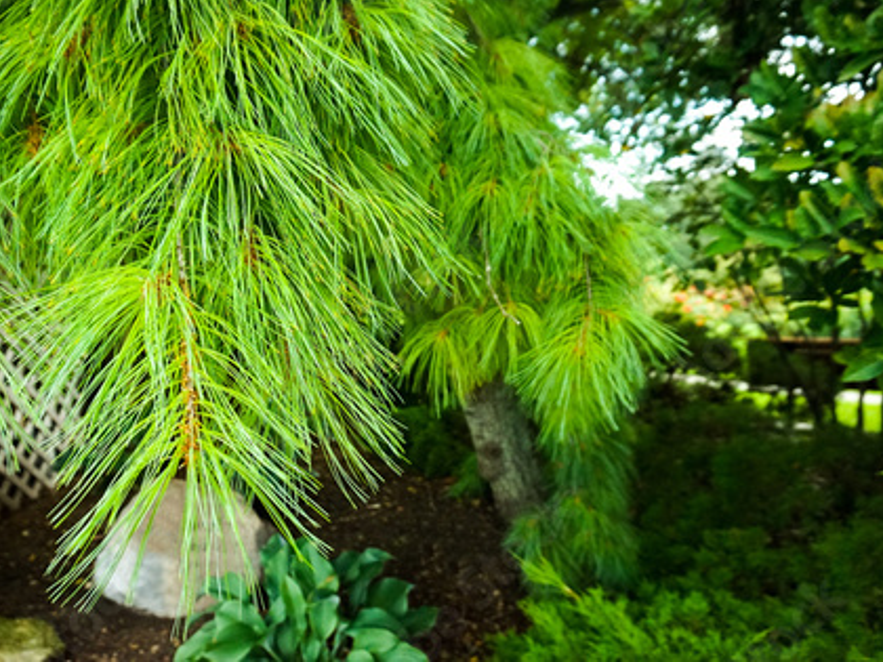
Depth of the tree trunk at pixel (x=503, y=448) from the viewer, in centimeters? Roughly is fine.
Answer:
about 250 cm
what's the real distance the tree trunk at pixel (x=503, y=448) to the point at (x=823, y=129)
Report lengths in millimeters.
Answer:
about 1180 mm
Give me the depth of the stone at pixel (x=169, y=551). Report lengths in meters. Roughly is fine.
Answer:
about 2.53 m
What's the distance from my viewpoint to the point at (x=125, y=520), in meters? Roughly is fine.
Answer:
about 1.15 m
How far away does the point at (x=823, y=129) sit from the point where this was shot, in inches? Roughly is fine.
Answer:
about 62 in
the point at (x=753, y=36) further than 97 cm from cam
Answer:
yes
